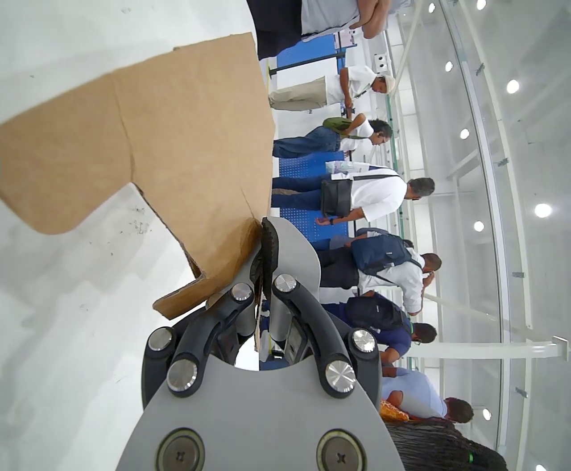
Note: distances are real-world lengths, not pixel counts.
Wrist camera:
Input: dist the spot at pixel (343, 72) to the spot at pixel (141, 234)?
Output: 303.5 cm
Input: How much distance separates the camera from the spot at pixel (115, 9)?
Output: 17.1 cm
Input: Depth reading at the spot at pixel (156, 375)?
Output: 6.4 cm
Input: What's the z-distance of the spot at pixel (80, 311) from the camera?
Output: 14.3 cm
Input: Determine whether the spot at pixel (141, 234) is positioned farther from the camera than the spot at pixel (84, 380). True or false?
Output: True
